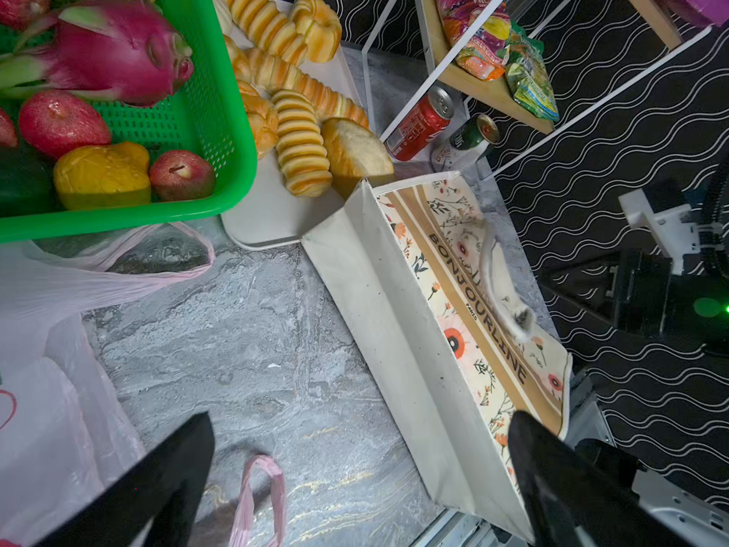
the surface at <23, 349> range from camera: 10.0 inches
closer to camera (the surface at <573, 83> vs the surface at <483, 501>): the surface at <483, 501>
Euclidean the surface at <505, 487>–the surface at <23, 349>: 17.5 inches
farthest of the surface at <447, 421> and the surface at <432, 207>: the surface at <432, 207>
sensor-to-surface at <387, 378> distance: 15.4 inches
depth of the surface at <505, 487>: 12.2 inches
